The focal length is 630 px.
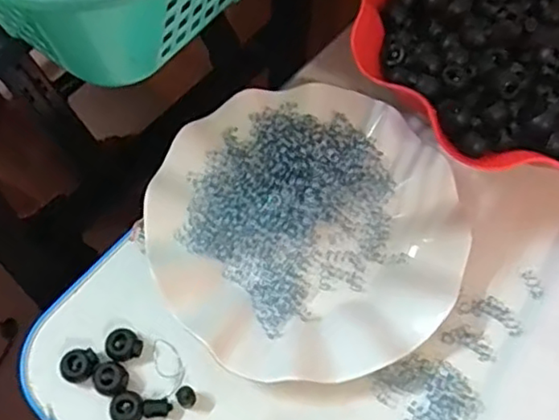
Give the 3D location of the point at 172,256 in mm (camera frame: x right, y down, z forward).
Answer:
(-61, 27, 361)

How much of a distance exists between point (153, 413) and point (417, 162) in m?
0.213

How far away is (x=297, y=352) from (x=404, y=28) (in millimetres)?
214

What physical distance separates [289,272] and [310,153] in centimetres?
7.3

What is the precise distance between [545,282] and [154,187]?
24.0 centimetres

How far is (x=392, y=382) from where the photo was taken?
351mm

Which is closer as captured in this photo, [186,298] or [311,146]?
[186,298]

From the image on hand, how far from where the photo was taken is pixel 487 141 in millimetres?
357

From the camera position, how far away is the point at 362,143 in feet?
1.316

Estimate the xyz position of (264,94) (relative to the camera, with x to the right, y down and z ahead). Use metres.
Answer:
(-0.010, -0.075, 0.406)

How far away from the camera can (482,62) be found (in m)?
0.378

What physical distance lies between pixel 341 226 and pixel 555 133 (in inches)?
5.15

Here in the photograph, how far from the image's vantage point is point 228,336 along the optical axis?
13.38 inches

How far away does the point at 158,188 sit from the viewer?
0.372 metres

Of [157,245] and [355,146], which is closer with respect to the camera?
[157,245]

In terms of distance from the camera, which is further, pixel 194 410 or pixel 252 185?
pixel 252 185

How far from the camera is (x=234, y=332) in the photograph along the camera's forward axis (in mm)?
343

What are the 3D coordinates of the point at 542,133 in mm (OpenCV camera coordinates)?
(147, -43, 359)

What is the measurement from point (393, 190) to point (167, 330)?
161 mm

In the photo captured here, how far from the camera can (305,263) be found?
0.374 m

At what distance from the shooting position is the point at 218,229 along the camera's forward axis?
37.6cm
